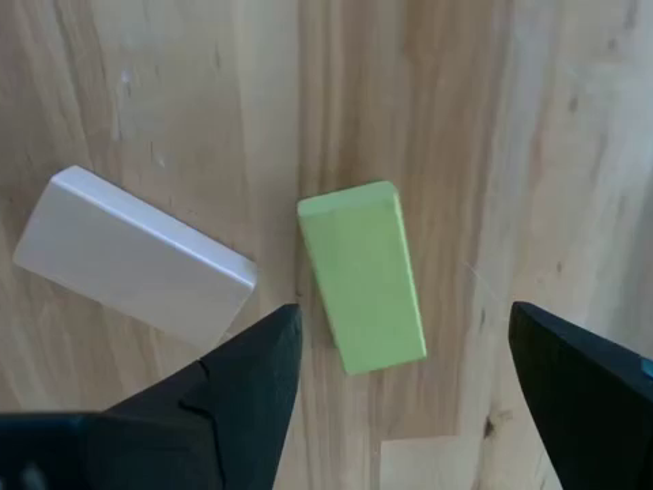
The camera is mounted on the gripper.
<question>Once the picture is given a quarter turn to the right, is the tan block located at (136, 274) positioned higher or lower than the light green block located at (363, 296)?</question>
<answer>higher</answer>
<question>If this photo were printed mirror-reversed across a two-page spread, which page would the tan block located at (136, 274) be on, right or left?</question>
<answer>right</answer>
